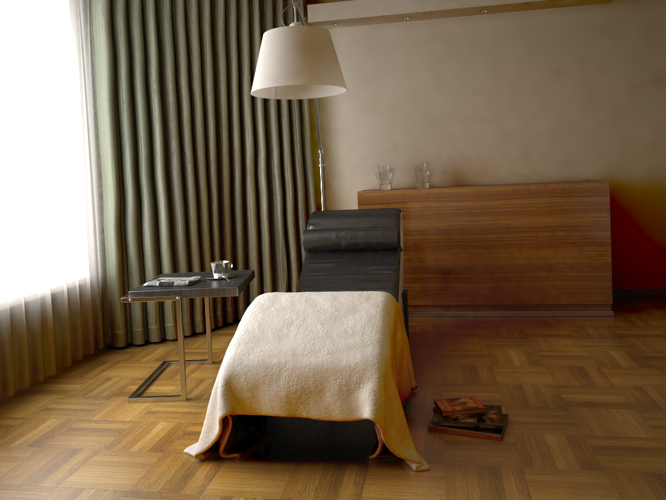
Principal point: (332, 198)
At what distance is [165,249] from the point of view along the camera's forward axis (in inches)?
144

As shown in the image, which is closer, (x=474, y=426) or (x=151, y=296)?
(x=474, y=426)

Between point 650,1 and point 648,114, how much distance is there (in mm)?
796

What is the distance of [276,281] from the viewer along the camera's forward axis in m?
4.22

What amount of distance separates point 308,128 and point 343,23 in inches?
33.1

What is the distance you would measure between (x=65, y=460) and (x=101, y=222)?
5.56ft

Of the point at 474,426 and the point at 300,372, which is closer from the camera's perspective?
the point at 300,372

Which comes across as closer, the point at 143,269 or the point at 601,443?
the point at 601,443

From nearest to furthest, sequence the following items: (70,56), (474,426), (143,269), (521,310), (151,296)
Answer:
1. (474,426)
2. (151,296)
3. (70,56)
4. (143,269)
5. (521,310)

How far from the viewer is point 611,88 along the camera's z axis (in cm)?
416

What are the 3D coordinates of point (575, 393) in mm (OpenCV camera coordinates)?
(1081, 868, 2556)

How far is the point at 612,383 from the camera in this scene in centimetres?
266

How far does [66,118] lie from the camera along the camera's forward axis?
3.21 metres

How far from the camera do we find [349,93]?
14.7 ft

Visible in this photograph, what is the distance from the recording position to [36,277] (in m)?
2.92

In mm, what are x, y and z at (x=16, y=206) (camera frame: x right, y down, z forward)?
(-1542, 41, 2800)

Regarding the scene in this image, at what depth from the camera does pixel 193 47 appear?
3807mm

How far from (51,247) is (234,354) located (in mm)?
1562

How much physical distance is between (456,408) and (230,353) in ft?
3.00

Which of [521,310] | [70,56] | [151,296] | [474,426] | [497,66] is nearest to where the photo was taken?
[474,426]

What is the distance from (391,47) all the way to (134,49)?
6.22ft

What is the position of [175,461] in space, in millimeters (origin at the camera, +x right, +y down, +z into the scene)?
(-574, 960, 2100)

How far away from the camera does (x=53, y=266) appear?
10.2 ft
